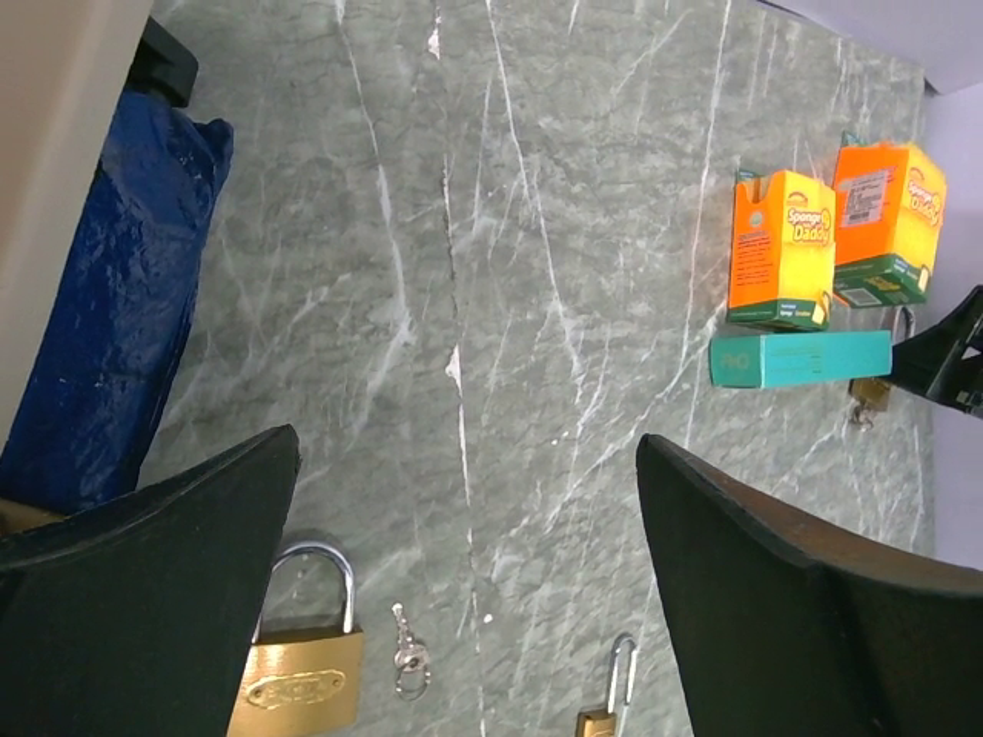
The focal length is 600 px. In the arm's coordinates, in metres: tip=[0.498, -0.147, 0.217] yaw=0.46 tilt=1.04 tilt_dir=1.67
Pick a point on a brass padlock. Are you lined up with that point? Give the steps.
Brass padlock: pixel (298, 690)
Where the gripper would land, going straight down: (288, 420)
Error right in the image ≈ 0.006 m
Error up in the image ≈ -0.138 m
Image right, in the arm's axes = (cos(yaw), sin(yaw)) = (cos(0.46), sin(0.46)) = (0.896, 0.444)
Image up, in the arm's axes = (-sin(yaw), cos(yaw)) = (-0.444, 0.896)
Move = error right * image right + error up * image up = 0.006 * (0.896, 0.444) + (-0.138) * (-0.444, 0.896) = (0.067, -0.121) m
Goal = tip + move = (0.498, -0.147) + (0.067, -0.121) = (0.565, -0.268) m
Distance to move = sqrt(0.067^2 + (-0.121)^2) = 0.138 m
Lined up (within 0.02 m)? 0.138 >= 0.02, so no
